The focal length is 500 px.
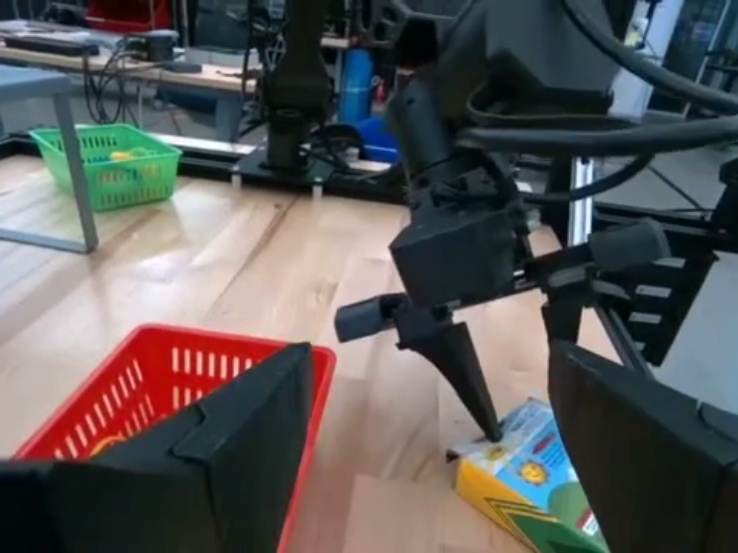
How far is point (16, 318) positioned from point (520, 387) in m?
0.37

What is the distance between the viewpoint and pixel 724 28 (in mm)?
4294

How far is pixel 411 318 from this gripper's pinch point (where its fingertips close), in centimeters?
17.9

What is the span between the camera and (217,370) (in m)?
0.28

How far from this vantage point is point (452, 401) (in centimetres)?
33.3

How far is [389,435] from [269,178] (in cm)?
44.1

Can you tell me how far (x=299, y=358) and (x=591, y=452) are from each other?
56mm

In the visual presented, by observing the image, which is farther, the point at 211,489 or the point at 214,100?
the point at 214,100

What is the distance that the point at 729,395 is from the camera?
172.7cm

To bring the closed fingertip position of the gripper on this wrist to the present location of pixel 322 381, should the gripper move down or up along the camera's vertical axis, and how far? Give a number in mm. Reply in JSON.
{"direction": "down", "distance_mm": 35}

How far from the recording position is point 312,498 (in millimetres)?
259

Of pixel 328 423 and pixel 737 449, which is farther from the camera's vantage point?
pixel 328 423

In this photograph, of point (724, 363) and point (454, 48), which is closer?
point (454, 48)

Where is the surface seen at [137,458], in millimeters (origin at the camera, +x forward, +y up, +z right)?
(61, -22, -28)

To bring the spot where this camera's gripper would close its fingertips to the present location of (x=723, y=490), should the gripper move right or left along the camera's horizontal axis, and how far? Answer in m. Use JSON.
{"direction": "right", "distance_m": 0.028}

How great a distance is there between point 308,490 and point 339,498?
1.7cm

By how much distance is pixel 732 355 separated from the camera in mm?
1949

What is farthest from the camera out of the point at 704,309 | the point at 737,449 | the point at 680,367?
the point at 704,309

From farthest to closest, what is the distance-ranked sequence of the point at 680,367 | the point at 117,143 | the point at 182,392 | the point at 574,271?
the point at 680,367, the point at 117,143, the point at 182,392, the point at 574,271

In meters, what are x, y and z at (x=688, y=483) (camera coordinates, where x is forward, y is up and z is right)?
(0.062, -0.027, 0.042)

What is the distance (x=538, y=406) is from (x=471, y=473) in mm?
68

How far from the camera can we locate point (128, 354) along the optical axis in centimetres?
26.8

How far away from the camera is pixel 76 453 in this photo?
22.9cm

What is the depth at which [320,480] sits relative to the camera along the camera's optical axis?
27.0 cm

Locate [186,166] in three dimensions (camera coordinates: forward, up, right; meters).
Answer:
(0.676, 0.147, -0.243)

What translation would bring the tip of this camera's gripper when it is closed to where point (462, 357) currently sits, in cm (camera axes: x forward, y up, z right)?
(17.7, -2.7, 3.9)
